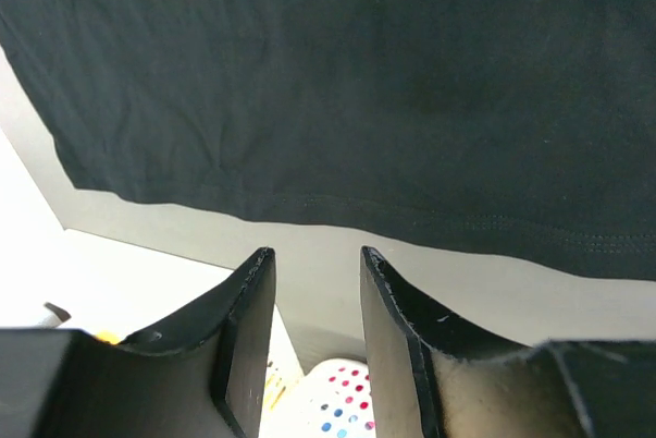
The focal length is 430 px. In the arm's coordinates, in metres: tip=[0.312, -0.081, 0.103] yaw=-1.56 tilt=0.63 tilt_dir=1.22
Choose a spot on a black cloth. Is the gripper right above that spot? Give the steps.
Black cloth: at (446, 95)
Spot straight below the gripper: (407, 164)
Error right in the image ≈ 0.011 m
Error up in the image ≈ 0.036 m
Image right, in the arm's axes = (cos(yaw), sin(yaw)) = (cos(-1.56), sin(-1.56)) = (0.011, -1.000)
Image up, in the arm's axes = (-sin(yaw), cos(yaw)) = (1.000, 0.011)
Move = error right × image right + error up × image up = 0.011 × (0.011, -1.000) + 0.036 × (1.000, 0.011) = (0.036, -0.011) m
New position = tip + move = (0.312, -0.081) + (0.036, -0.011) = (0.348, -0.092) m
Length of the move = √(0.036² + (-0.011)²) = 0.038 m
Lined up (within 0.02 m)? 0.038 ≥ 0.02, so no
